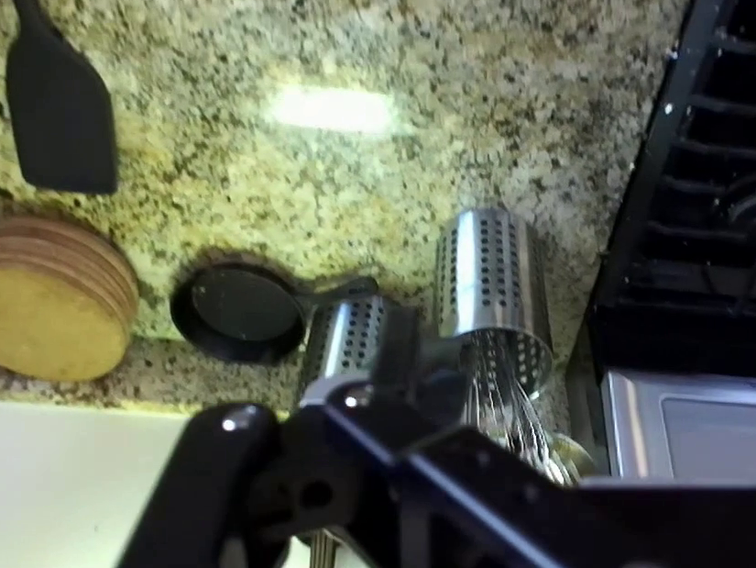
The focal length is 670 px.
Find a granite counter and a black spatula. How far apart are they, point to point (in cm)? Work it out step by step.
Granite counter: at (255, 31), depth ≈ 60.9 cm
Black spatula: at (60, 103), depth ≈ 64.2 cm
Gap in the image plane ≈ 20.4 cm
Depth gap = 64.2 - 60.9 = 3.3 cm
Total distance = √(gap in the image plane² + depth gap²) = √(20.4² + 3.3²) = 20.7 cm
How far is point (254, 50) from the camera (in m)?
0.619
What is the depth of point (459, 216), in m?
0.742
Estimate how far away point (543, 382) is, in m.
0.644
